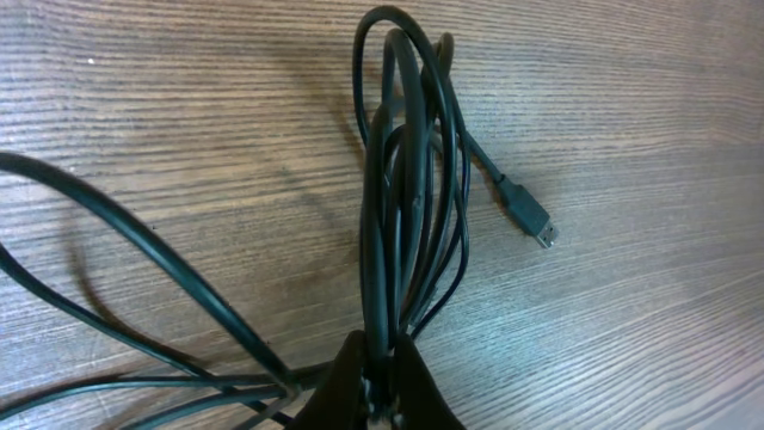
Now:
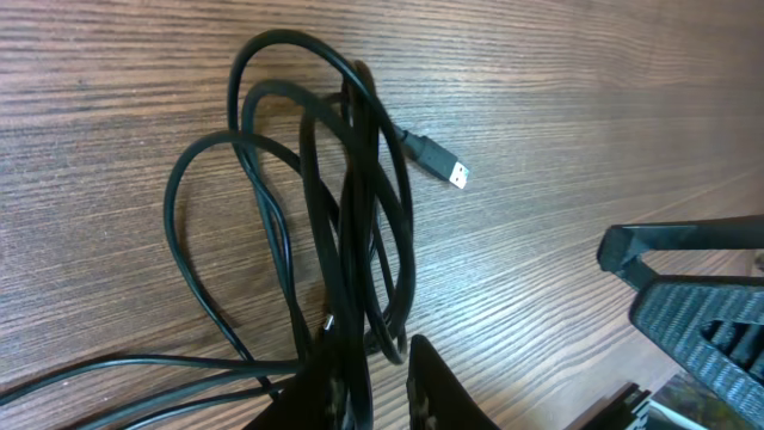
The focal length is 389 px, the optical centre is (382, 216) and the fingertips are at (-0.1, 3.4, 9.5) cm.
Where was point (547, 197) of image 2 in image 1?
[654, 256]
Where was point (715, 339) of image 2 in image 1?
out of view
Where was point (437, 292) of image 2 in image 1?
[546, 349]
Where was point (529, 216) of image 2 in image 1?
[636, 275]
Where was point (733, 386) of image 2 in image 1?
out of view
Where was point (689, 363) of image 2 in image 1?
out of view
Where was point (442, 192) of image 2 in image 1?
[556, 254]
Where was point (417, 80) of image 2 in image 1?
[541, 151]
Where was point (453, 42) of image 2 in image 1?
[574, 114]
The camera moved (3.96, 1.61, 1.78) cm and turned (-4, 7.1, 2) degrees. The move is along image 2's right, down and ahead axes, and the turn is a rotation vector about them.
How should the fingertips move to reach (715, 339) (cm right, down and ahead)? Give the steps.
Same point in image 1: out of view, so can't triangulate
Depth ≈ 10.0 cm
Right of the camera = (x - centre x) * depth / focal length = (715 - 382) * 10.0 / 389 = 8.6 cm
Down from the camera = (y - centre y) * depth / focal length = (339 - 216) * 10.0 / 389 = 3.2 cm
From the fingertips = (right, down, depth) - fingertips = (8.6, 3.2, 10.0) - (-0.1, 3.4, 9.5) = (8.7, -0.2, 0.5) cm
Is that point where the fingertips would close? no
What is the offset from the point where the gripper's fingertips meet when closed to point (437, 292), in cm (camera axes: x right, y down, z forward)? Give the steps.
Same point in image 1: (546, 349)
Lens distortion: small
Corrected for the turn = (546, 349) rotated by (4, -7.1, -2) degrees = (493, 310)
Disparity in x = 493 - 437 = 56 px
Pixels from centre = 493 - 382 = 111 px
Depth = (focal length * move right - pixels from centre * move ahead) / disparity = (389 * 3.96 - 111 * 1.78) / 56 = (1540.44 - 197.58) / 56 = 1342.86 / 56 = 24.0 cm
Right of the camera = (x - centre x) * depth / focal length = (437 - 382) * 24.0 / 389 = 3.4 cm
Down from the camera = (y - centre y) * depth / focal length = (292 - 216) * 24.0 / 389 = 4.7 cm
From the fingertips = (right, down, depth) - fingertips = (3.4, 4.7, 24.0) - (-0.1, 3.4, 9.5) = (3.5, 1.3, 14.5) cm
Is that point where the fingertips would close? no
